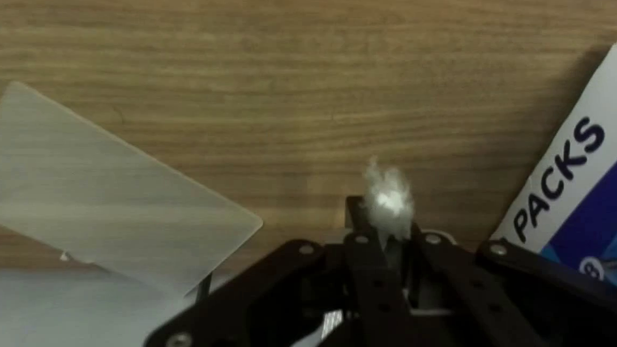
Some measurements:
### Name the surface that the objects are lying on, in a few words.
A brown wood-grain surface

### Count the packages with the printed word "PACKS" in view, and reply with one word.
One

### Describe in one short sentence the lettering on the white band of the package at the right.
It has the word "PACKS" in dark capital letters.

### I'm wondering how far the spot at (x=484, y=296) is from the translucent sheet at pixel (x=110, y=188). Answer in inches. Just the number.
7.1

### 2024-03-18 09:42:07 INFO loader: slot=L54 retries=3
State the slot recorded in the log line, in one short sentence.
The slot recorded is L54.

